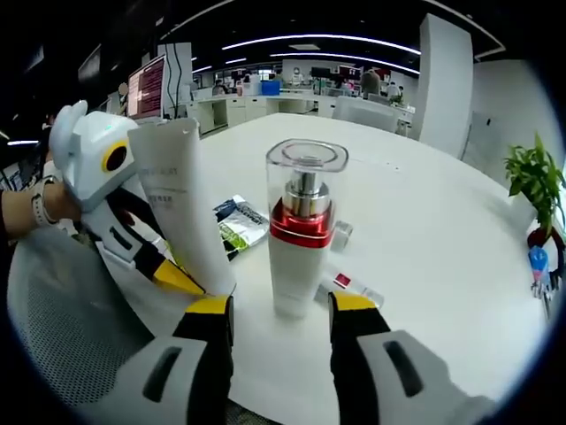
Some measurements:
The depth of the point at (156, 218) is 0.112 m.
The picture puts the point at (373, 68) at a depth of 3.345 m.
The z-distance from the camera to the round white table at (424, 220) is 0.284 m.
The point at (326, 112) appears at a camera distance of 1.978 m.
